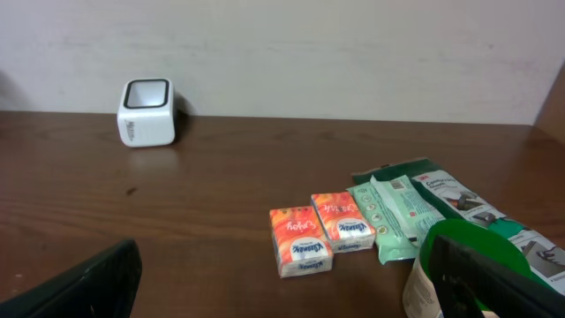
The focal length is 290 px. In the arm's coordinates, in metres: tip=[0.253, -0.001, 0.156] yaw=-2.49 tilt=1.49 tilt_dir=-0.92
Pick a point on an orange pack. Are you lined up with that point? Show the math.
Orange pack: at (303, 250)
Where the gripper would land if lowered straight down: below the image
Error right in the image ≈ 0.021 m
Error up in the image ≈ 0.132 m
Image right, in the arm's axes = (cos(yaw), sin(yaw)) = (cos(-2.49), sin(-2.49)) = (-0.795, -0.606)
Image up, in the arm's axes = (-sin(yaw), cos(yaw)) = (0.606, -0.795)
Move = error right × image right + error up × image up = 0.021 × (-0.795, -0.606) + 0.132 × (0.606, -0.795) = (0.063, -0.118) m
Target = tip + move = (0.253, -0.001) + (0.063, -0.118) = (0.316, -0.119) m
Distance to move = √(0.063² + (-0.118)²) = 0.134 m
Lined up (within 0.02 m)? 0.134 ≥ 0.02, so no
